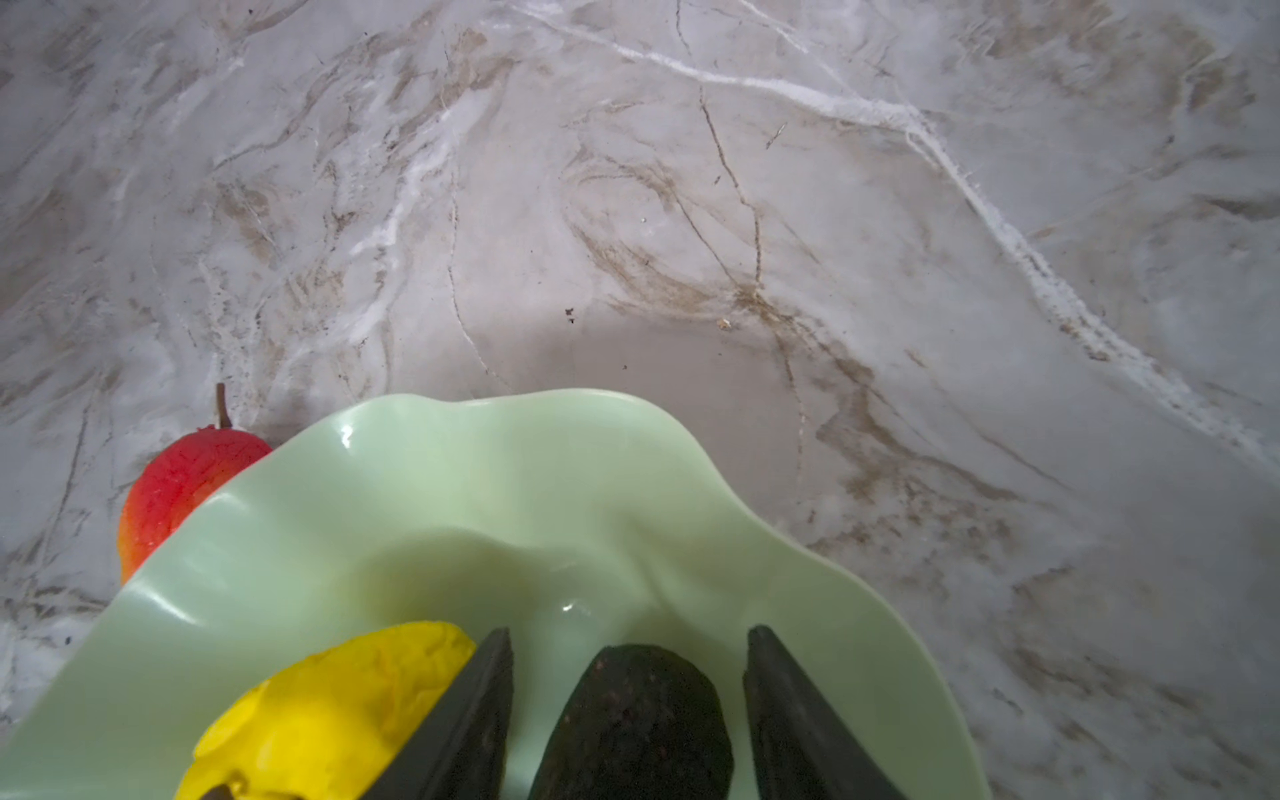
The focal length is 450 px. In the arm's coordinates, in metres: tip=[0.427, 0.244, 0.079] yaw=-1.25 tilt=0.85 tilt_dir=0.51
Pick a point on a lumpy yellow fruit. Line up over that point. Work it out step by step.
Lumpy yellow fruit: pixel (334, 714)
Where the gripper would land: (651, 631)
Error right in the picture: about -0.064 m
Error up in the picture: about -0.012 m
Picture right, in the arm's axes = (cos(yaw), sin(yaw)) = (cos(-1.25), sin(-1.25)) = (0.315, -0.949)
Picture up, in the arm's axes = (-sin(yaw), cos(yaw)) = (0.949, 0.315)
Move = error right * picture right + error up * picture up = -0.064 * (0.315, -0.949) + (-0.012) * (0.949, 0.315) = (-0.032, 0.057) m
New position = tip + move = (0.427, 0.244) + (-0.032, 0.057) = (0.395, 0.301) m
Distance to move = sqrt((-0.032)^2 + 0.057^2) = 0.065 m
Lined up before the move (within 0.02 m)? 0.065 >= 0.02, so no
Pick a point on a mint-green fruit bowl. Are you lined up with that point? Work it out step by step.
Mint-green fruit bowl: pixel (486, 500)
Where the gripper would land: (651, 631)
Error right in the picture: about -0.043 m
Error up in the picture: about 0.033 m
Picture right, in the arm's axes = (cos(yaw), sin(yaw)) = (cos(-1.25), sin(-1.25)) = (0.315, -0.949)
Picture up, in the arm's axes = (-sin(yaw), cos(yaw)) = (0.949, 0.315)
Move = error right * picture right + error up * picture up = -0.043 * (0.315, -0.949) + 0.033 * (0.949, 0.315) = (0.018, 0.051) m
New position = tip + move = (0.427, 0.244) + (0.018, 0.051) = (0.445, 0.295) m
Distance to move = sqrt(0.018^2 + 0.051^2) = 0.054 m
Lined up (within 0.02 m)? 0.054 >= 0.02, so no
